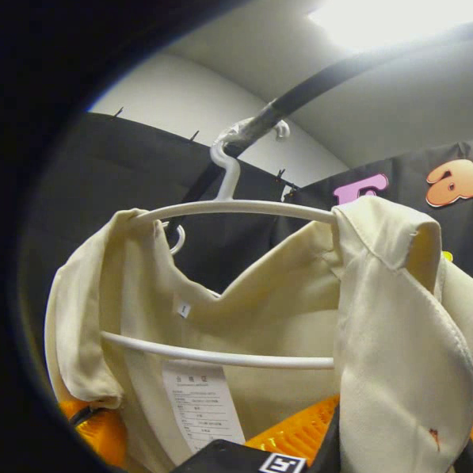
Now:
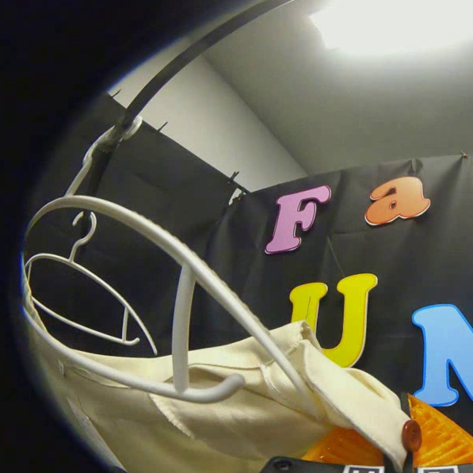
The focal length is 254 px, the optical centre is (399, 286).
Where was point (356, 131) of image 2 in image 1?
[388, 119]
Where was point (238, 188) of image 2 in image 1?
[287, 185]
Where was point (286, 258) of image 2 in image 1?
hidden
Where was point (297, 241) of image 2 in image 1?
hidden
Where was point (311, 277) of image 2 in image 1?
hidden
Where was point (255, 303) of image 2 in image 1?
hidden
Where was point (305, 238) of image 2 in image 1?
hidden
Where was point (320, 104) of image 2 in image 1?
[347, 97]
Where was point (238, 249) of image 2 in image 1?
hidden
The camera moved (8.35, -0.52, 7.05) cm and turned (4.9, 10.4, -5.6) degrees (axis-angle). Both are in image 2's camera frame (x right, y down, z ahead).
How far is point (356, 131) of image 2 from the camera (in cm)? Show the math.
Same point in image 1: (388, 119)
Lens distortion: too large to triangulate
Estimated depth ~ 160.4 cm
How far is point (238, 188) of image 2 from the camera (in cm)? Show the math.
Same point in image 1: (287, 185)
Lens distortion: too large to triangulate
Estimated depth ~ 103.3 cm
